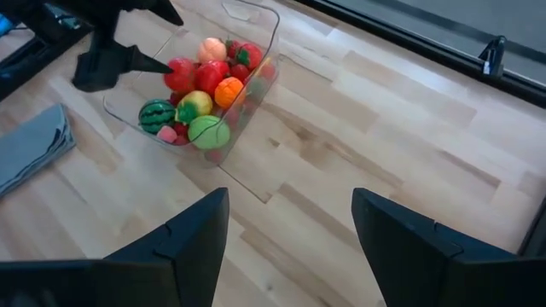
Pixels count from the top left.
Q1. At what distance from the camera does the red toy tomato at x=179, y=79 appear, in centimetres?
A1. 44.2 centimetres

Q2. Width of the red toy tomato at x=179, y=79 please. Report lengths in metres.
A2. 0.046 metres

